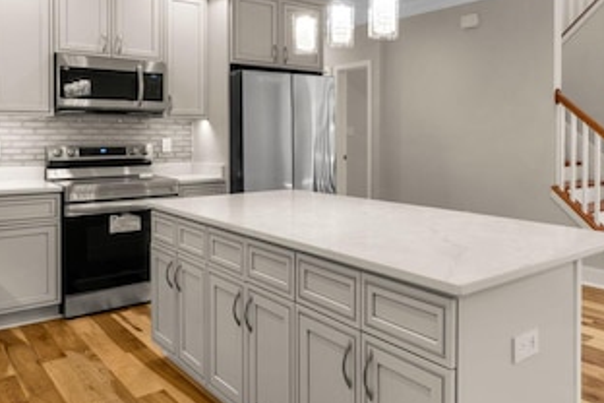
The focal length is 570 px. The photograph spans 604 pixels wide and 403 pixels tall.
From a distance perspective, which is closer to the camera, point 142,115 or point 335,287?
point 335,287

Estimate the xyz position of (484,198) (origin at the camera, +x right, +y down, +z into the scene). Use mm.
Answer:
(1732, -26, 5171)

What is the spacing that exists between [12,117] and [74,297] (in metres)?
1.35

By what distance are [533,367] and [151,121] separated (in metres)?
3.98

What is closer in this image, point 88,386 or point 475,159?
point 88,386

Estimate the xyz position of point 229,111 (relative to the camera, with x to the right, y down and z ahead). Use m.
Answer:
(-0.54, -0.73, 4.71)

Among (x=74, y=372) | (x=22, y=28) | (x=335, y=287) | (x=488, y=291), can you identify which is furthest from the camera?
(x=22, y=28)

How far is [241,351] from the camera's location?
8.35ft

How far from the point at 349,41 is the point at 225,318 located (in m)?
1.37

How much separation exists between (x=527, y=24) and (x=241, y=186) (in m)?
2.82

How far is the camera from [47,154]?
4547mm

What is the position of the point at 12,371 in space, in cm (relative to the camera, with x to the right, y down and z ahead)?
(-149, 88, 350)

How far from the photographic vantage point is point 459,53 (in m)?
5.30

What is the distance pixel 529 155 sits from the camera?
15.5 feet

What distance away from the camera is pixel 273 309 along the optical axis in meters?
2.26

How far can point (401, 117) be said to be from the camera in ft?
19.9

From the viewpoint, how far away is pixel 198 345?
2.93 metres

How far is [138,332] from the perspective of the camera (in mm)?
3981

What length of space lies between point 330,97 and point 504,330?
3651 millimetres

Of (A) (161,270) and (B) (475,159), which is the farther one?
(B) (475,159)

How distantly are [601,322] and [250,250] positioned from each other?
2530mm

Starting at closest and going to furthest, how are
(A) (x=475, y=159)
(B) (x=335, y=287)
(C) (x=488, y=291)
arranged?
(C) (x=488, y=291)
(B) (x=335, y=287)
(A) (x=475, y=159)

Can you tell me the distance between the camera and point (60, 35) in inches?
171
